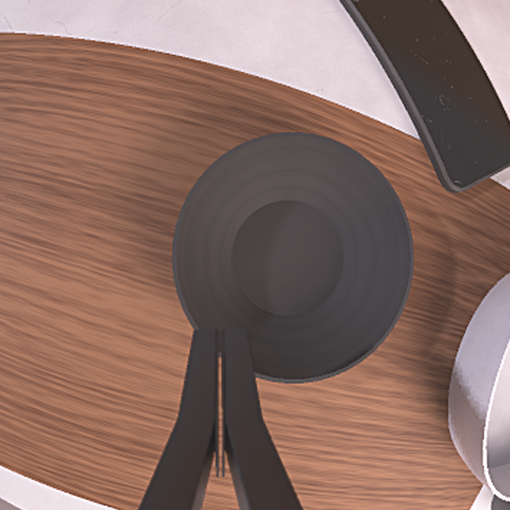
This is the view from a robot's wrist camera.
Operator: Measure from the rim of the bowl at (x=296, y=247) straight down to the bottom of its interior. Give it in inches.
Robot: 1
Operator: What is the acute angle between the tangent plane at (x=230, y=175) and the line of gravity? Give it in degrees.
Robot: 42
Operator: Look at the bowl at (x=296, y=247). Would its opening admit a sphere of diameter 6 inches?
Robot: no
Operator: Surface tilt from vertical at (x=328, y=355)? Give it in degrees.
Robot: 41
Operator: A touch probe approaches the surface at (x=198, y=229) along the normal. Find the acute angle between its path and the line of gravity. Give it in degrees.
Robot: 47
